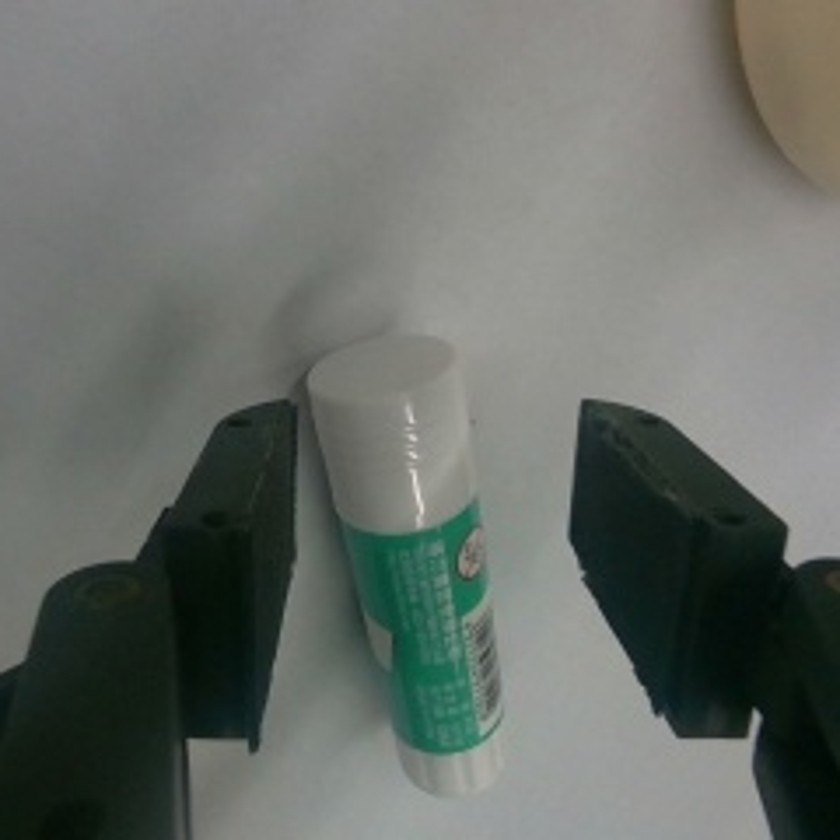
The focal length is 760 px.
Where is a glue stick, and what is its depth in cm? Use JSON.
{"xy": [386, 386], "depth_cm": 12.3}
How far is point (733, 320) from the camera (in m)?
0.17
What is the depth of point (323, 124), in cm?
12.1
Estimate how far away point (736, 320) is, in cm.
17.0
